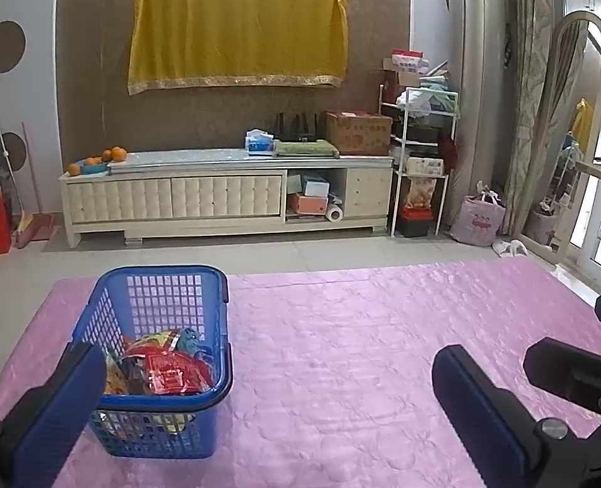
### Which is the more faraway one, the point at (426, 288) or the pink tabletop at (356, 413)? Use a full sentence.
Depth comparison of the point at (426, 288) and the pink tabletop at (356, 413): the farther is the point at (426, 288).

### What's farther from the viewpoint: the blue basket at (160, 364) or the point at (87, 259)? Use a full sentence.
Depth comparison of the blue basket at (160, 364) and the point at (87, 259): the farther is the point at (87, 259).

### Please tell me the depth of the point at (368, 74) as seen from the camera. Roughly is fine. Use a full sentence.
The distance from the camera to the point at (368, 74) is 2.0 m.

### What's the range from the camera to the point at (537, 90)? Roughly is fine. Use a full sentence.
From the look of it, the point at (537, 90) is 1.8 m from the camera.

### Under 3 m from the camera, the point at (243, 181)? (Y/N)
Y.

